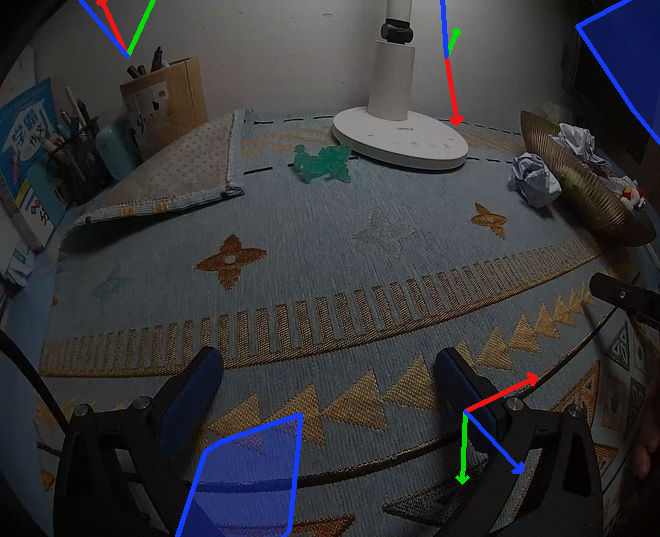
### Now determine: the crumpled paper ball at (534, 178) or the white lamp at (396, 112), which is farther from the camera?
the white lamp

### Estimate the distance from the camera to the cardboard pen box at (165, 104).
about 6.6 inches

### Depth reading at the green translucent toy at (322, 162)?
about 7.7 inches

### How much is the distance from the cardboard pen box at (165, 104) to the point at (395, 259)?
about 10.1 inches

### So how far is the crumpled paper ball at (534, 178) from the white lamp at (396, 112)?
about 6.8 inches

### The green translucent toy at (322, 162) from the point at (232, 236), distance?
about 3.8 inches

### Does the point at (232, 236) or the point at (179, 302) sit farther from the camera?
the point at (232, 236)

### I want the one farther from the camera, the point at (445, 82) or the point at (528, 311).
the point at (445, 82)

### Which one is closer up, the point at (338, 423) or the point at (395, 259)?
the point at (338, 423)

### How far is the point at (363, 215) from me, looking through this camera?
about 6.8 inches

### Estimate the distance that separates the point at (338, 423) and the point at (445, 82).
about 17.7 inches

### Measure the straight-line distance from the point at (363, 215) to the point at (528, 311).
about 5.2 inches

